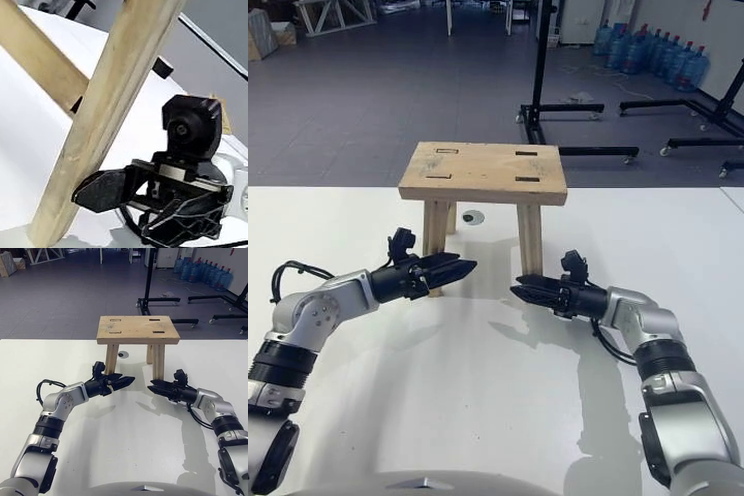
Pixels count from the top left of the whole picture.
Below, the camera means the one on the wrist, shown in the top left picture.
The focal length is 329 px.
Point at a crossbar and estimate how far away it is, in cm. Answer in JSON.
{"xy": [23, 36], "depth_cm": 24.0}
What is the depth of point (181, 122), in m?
0.270
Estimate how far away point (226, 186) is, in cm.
29.4
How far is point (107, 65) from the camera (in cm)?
19.4
